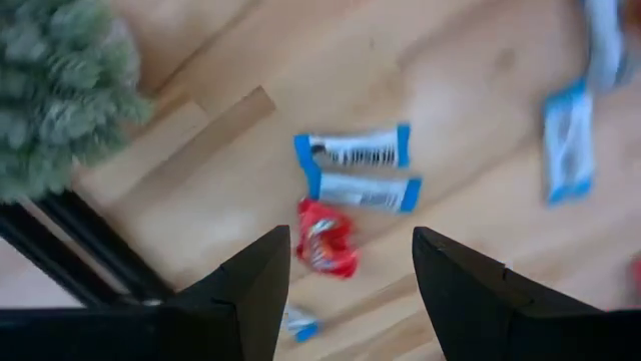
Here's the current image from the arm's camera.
Tell me the distance between the camera and the red packet at [328, 247]. Use cm.
28.2 cm
So how far away from us is point [401, 102] in this picture in cm?
25.5 cm
How far from point [118, 165] is point [454, 98] in cm?
28.9 cm
Point [10, 197] further away than point [585, 164]? Write 1 for yes and 0 for no.
0
What depth would a depth sensor at the camera report for point [118, 165] in cm?
28.5 cm
What depth does the camera see point [254, 79] at in cm?
25.4 cm
